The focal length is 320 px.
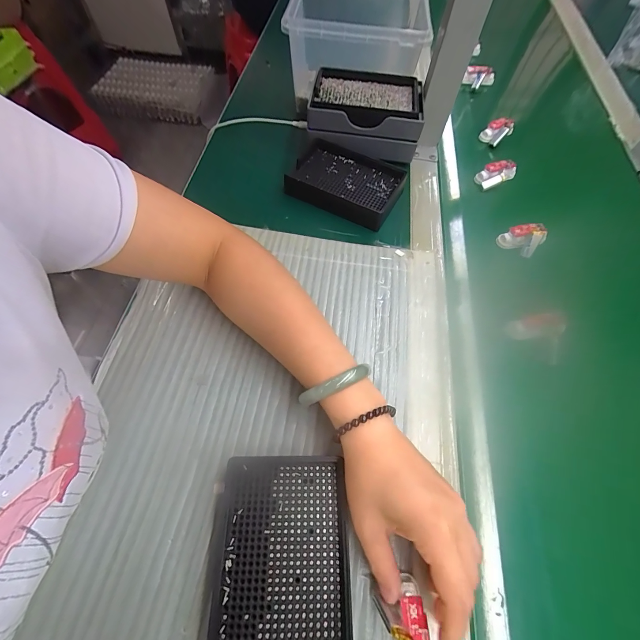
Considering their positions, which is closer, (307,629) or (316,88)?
(307,629)

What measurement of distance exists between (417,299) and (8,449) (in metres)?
0.342

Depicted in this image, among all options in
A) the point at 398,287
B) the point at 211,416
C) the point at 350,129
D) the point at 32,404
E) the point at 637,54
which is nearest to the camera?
the point at 32,404

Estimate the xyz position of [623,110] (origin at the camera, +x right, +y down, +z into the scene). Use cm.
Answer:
(50.6, -35.1, 53.9)

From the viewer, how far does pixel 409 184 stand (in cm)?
44.6

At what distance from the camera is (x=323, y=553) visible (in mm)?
232

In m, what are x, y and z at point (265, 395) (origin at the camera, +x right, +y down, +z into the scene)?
(-0.050, 0.069, 0.297)

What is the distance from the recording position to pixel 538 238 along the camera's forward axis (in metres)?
0.391

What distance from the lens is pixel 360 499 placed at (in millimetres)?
216

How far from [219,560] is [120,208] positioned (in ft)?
0.842

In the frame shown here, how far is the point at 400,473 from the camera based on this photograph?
210 millimetres

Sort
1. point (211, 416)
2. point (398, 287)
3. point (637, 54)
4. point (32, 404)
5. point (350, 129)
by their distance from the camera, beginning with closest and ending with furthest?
point (32, 404) < point (211, 416) < point (398, 287) < point (350, 129) < point (637, 54)

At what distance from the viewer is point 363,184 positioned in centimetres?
42.1

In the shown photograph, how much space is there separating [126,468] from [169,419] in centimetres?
4.7

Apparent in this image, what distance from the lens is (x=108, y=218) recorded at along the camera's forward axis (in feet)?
0.718

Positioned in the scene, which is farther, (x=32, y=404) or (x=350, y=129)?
(x=350, y=129)

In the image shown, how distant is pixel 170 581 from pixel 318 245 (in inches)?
13.23

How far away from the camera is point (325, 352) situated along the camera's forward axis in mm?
258

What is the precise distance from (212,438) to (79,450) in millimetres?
104

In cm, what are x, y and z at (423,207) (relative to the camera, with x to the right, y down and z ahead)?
(14.1, -15.3, 44.1)

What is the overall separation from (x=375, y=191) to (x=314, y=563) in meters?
0.396

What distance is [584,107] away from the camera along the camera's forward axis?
737mm

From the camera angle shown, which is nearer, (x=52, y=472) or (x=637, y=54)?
(x=52, y=472)
